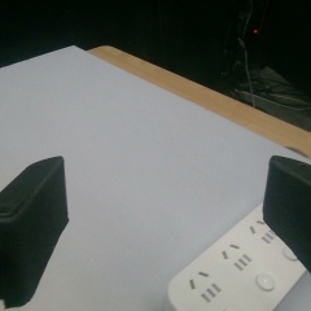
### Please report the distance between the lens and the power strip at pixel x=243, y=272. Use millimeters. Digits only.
242

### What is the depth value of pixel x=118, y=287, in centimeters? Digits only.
25.5

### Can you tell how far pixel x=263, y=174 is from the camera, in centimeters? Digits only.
38.2

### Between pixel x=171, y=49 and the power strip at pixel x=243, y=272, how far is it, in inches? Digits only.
56.4

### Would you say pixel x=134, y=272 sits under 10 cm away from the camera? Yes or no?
No

